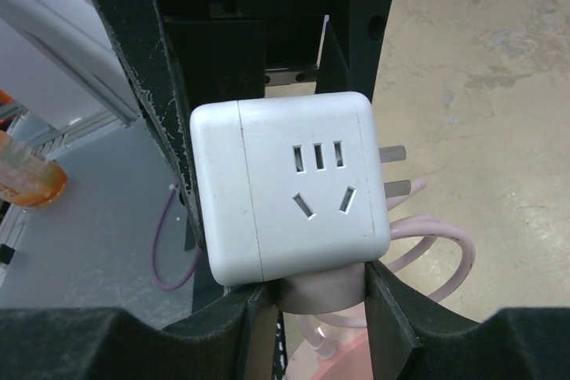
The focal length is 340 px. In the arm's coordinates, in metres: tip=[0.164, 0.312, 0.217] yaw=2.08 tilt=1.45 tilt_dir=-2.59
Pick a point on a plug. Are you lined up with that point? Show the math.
Plug: at (288, 158)
Where the gripper would land if it went straight down: (321, 255)
Offset right in the image ≈ 0.013 m (measured parallel to the ground, though from here the point appears left of the landing spot)
Offset up in the image ≈ 0.002 m
Image right, in the arm's axes = (cos(yaw), sin(yaw)) = (cos(2.08), sin(2.08)) = (-0.487, 0.873)
Image up, in the arm's axes = (-sin(yaw), cos(yaw)) = (-0.873, -0.487)
Move = offset right * image right + offset up * image up = 0.013 * (-0.487, 0.873) + 0.002 * (-0.873, -0.487) = (-0.008, 0.010) m
Goal = tip + move = (0.164, 0.312) + (-0.008, 0.010) = (0.156, 0.322) m
Length of the move = sqrt((-0.008)^2 + 0.010^2) = 0.013 m
Lined up (within 0.02 m)? 0.013 < 0.02, so yes
